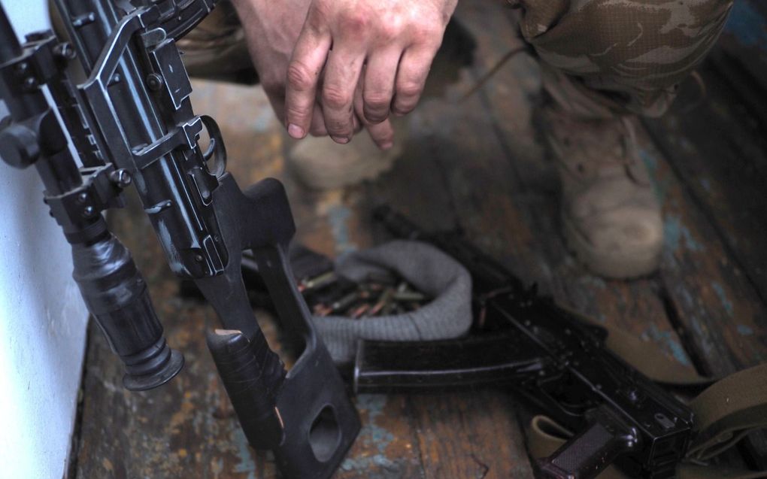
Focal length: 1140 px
Query: i wonder if the tan combat boot @ x=604, y=195 is wider than 0.72 ft
(yes/no)
Result: No.
Query: I'd like to know the distance between the trigger guard @ x=215, y=147 and the tan combat boot @ x=604, y=195.
Result: 1.8 ft.
